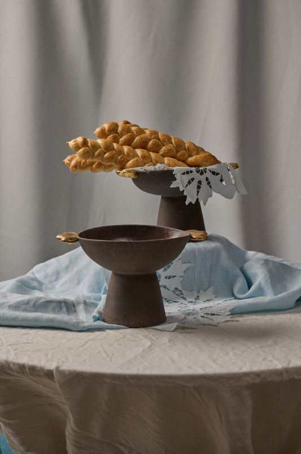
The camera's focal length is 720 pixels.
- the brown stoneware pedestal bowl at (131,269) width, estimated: 0.23 m
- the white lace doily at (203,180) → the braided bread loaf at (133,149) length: 0.17 m
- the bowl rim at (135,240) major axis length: 0.21 m
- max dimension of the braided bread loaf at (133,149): 0.33 m
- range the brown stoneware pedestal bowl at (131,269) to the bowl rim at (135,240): 0.06 m
